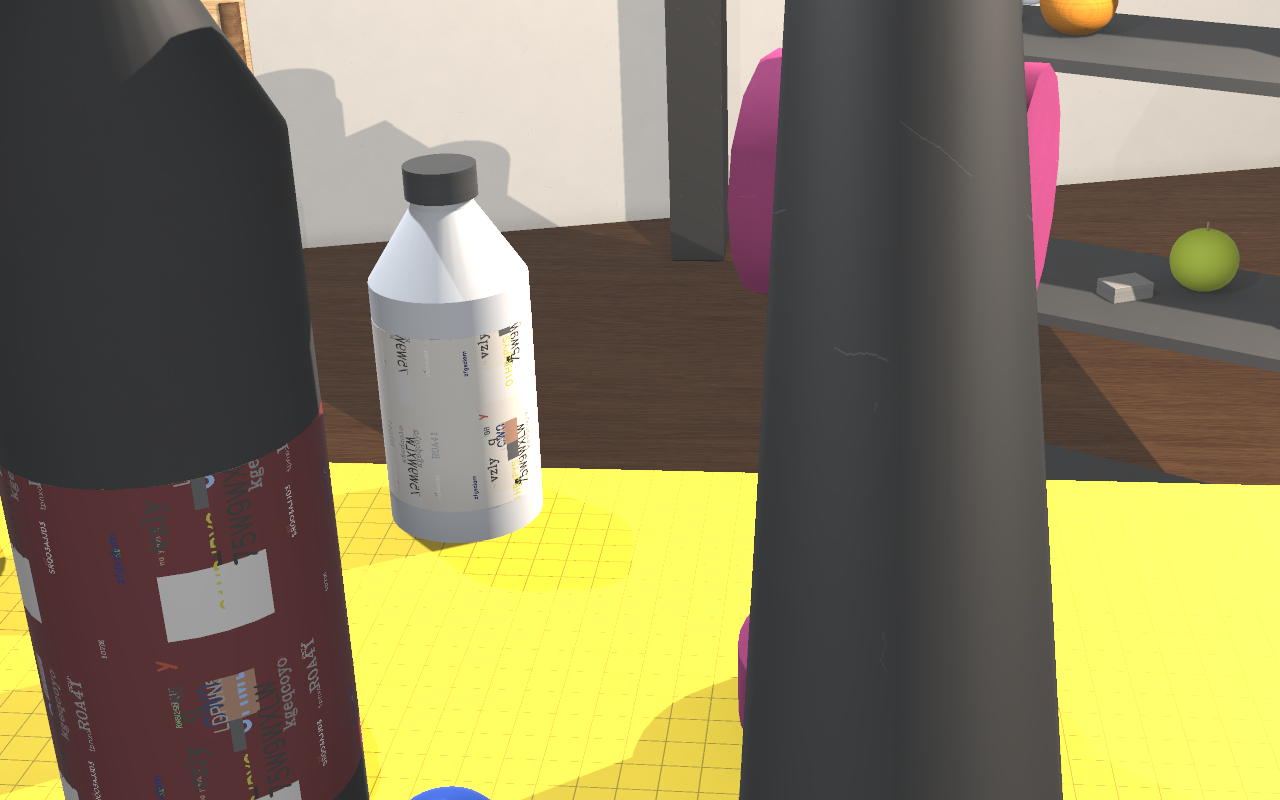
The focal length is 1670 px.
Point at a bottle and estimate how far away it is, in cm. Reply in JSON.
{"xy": [455, 363], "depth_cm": 67.3}
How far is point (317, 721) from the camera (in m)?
0.47
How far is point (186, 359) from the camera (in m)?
0.41
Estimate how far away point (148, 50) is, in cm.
39.5
